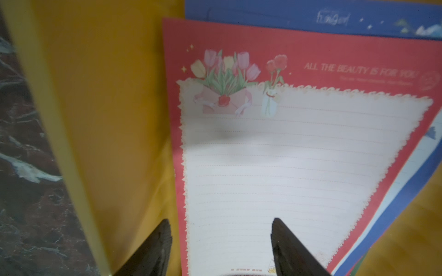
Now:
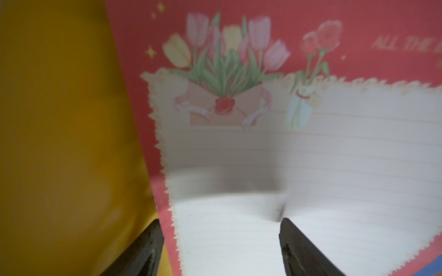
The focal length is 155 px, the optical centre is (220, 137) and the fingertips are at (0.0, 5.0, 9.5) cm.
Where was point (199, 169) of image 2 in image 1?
[206, 145]
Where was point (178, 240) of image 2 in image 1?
[187, 210]
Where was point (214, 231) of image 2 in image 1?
[214, 201]
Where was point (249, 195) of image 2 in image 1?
[242, 167]
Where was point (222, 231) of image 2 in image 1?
[220, 201]
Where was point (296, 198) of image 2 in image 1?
[273, 169]
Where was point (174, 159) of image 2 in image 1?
[190, 137]
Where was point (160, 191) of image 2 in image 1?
[178, 163]
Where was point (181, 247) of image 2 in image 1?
[188, 217]
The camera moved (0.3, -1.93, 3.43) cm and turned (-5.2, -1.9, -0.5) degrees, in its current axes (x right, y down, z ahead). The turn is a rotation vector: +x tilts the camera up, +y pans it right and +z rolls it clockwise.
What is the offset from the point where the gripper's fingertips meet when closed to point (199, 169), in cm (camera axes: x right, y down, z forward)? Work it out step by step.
In image 1: (206, 145)
Lens distortion: small
Without the rotation = (206, 145) rotated by (5.2, 1.9, 0.5) degrees = (211, 131)
Disparity in y = 131 − 169 = -38 px
Pixels from centre = 131 − 137 = -6 px
Depth = (focal length × move down − pixels from centre × move ahead) ÷ disparity = (155 × (-1.93) − (-6) × 3.43) ÷ (-38) = (-299.15 − (-20.58)) ÷ (-38) = -278.57 ÷ (-38) = 7.3 cm
Right of the camera = (x − centre x) × depth ÷ focal length = (199 − 220) × 7.3 ÷ 155 = -1.0 cm
Down from the camera = (y − centre y) × depth ÷ focal length = (169 − 137) × 7.3 ÷ 155 = 1.5 cm
Offset = (right, down, depth) − fingertips = (-1.0, 1.5, 7.3) − (0.0, 5.0, 9.5) = (-1.0, -3.5, -2.2) cm
Between the fingers? no
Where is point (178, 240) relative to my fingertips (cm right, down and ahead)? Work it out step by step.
In image 1: (187, 210)
Lens distortion: small
Without the rotation = (187, 210) rotated by (5.2, 1.9, 0.5) degrees = (193, 193)
Disparity in y = 193 − 240 = -47 px
Pixels from centre = 193 − 137 = 56 px
Depth = (focal length × move down − pixels from centre × move ahead) ÷ disparity = (155 × (-1.93) − 56 × 3.43) ÷ (-47) = (-299.15 − 192.08) ÷ (-47) = -491.23 ÷ (-47) = 10.5 cm
Right of the camera ≈ -2.8 cm
Down from the camera ≈ 6.6 cm
Offset = (right, down, depth) − fingertips = (-2.8, 6.6, 10.5) − (0.0, 5.0, 9.5) = (-2.8, 1.6, 1.0) cm
Between the fingers? maybe
